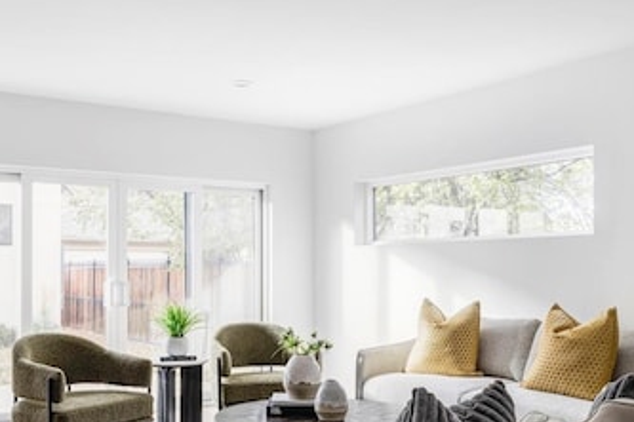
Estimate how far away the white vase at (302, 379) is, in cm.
401.6
